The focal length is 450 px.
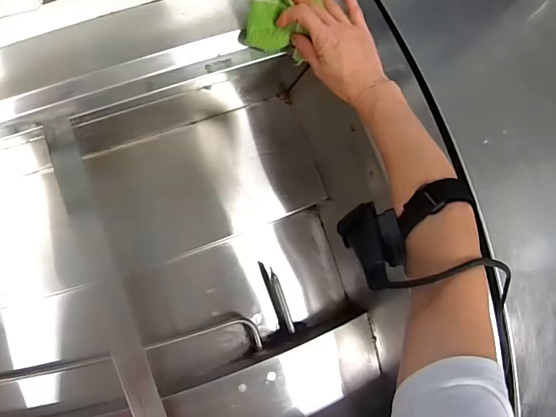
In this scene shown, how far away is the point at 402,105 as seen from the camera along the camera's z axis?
0.414 m

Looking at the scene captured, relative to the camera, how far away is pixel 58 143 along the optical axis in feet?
1.297

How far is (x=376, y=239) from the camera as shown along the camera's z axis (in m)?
0.347

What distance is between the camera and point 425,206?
1.118 ft

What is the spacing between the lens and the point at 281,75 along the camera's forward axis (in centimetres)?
63.8

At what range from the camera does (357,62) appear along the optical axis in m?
0.438
